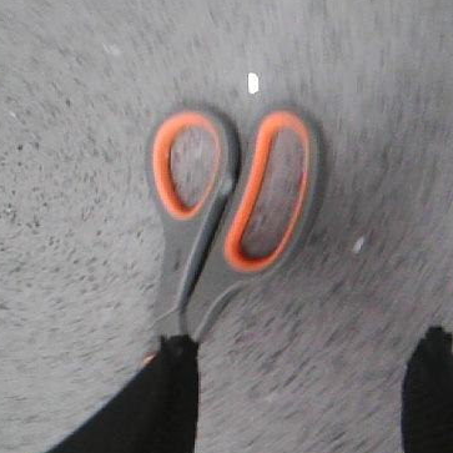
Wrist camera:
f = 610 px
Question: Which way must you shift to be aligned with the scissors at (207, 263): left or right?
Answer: Left

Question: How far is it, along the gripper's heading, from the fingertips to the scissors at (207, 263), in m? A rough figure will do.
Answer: 0.13 m

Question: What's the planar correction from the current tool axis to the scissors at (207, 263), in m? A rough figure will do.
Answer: 0.04 m left, then 0.04 m down

